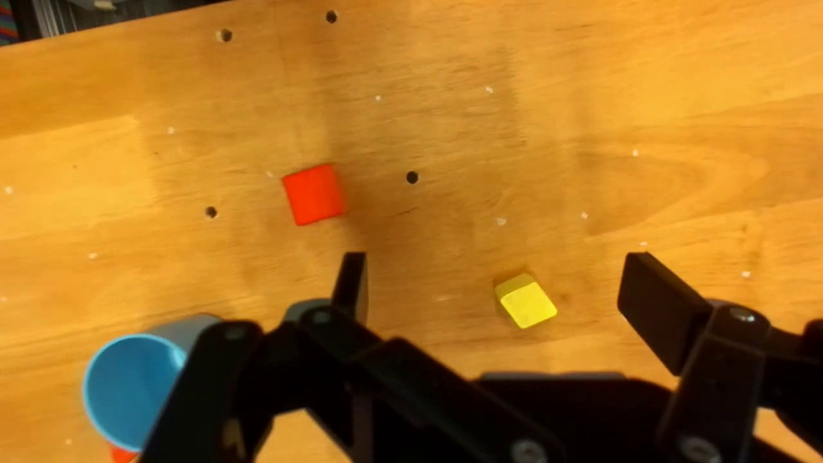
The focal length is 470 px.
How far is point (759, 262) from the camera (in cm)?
35.9
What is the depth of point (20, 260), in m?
0.385
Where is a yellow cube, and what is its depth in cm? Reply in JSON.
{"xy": [529, 305], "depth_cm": 34.9}
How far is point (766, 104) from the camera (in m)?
0.349
